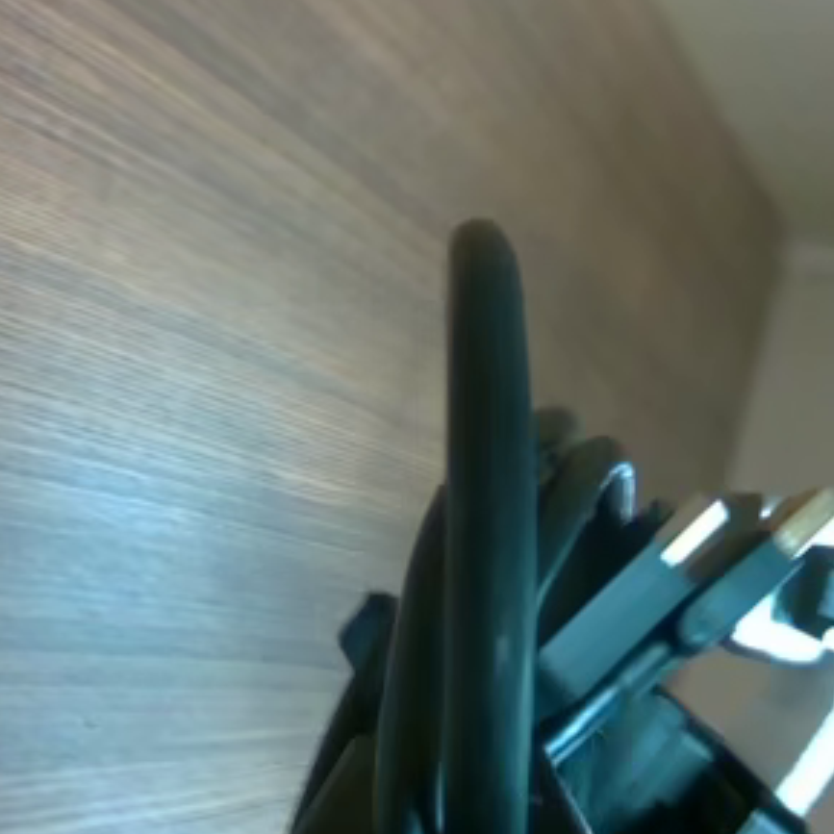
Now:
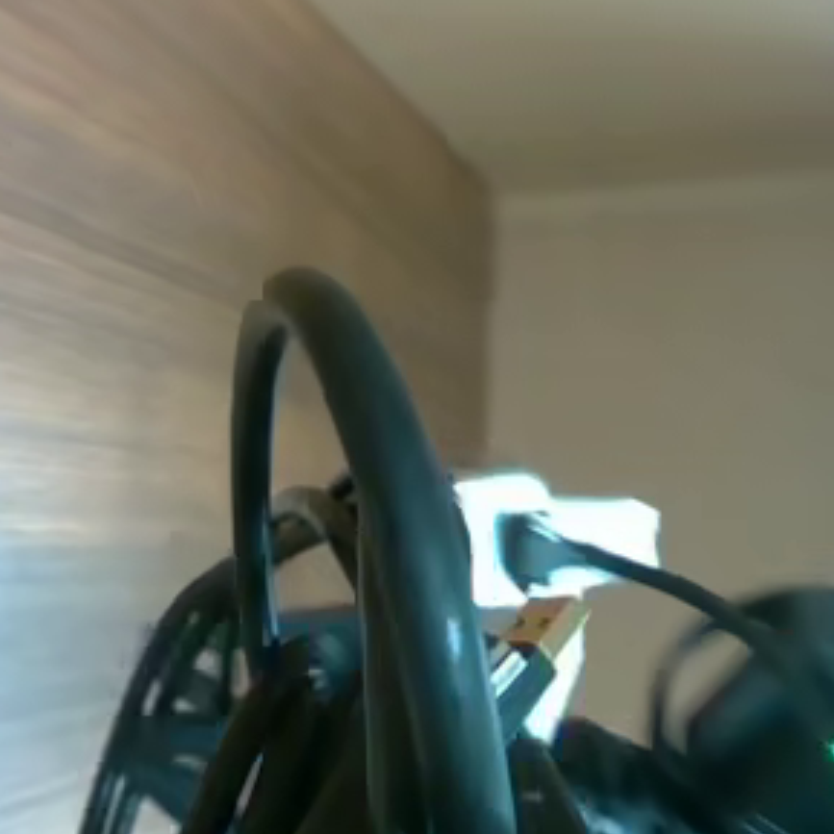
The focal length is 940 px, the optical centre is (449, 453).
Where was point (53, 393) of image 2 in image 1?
[334, 346]
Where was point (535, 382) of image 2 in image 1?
[791, 443]
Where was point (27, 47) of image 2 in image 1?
[386, 0]
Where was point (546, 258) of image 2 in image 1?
[832, 315]
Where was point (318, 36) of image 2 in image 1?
[654, 41]
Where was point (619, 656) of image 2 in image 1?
hidden
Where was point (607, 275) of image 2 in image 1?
out of view
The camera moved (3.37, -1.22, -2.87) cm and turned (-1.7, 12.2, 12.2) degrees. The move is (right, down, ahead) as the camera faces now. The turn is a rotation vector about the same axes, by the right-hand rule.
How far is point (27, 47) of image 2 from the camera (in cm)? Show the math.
In image 1: (386, 0)
Lens distortion: small
Without the rotation = (386, 0) rotated by (1.7, -12.2, -12.2) degrees = (72, -11)
Parallax in y = -11 - 47 = -58 px
Pixels from centre = -11 - 453 = -464 px
Depth = (focal length * move down - pixels from centre * move ahead) / parallax = (940 * (-1.22) - (-464) * (-2.87)) / (-58) = (-1146.8 - 1331.68) / (-58) = -2478.48 / (-58) = 42.7 cm
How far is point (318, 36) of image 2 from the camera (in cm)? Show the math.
In image 1: (654, 41)
Lens distortion: small
Without the rotation = (654, 41) rotated by (1.7, -12.2, -12.2) degrees = (360, 0)
Parallax in x = 360 - 318 = 42 px
Pixels from centre = 360 - 449 = -89 px
Depth = (focal length * move right - pixels from centre * move ahead) / parallax = (940 * 3.37 - (-89) * (-2.87)) / 42 = (3167.8 - 255.43) / 42 = 2912.37 / 42 = 69.3 cm
